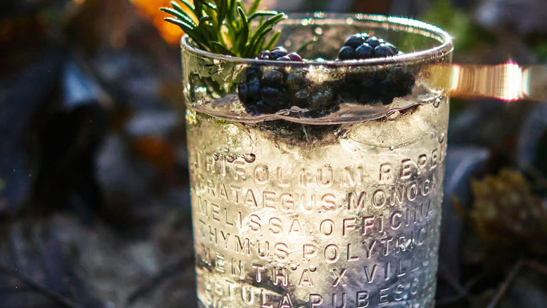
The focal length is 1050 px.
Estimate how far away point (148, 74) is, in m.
0.53
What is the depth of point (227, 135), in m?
0.29
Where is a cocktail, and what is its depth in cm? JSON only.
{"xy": [300, 207], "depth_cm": 28.4}
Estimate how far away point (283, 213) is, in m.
0.29
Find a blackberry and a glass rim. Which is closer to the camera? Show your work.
Blackberry: pixel (284, 86), depth: about 27.3 cm
Glass rim: pixel (349, 21), depth: about 32.6 cm
Comparison: 27.3 < 32.6
Answer: blackberry
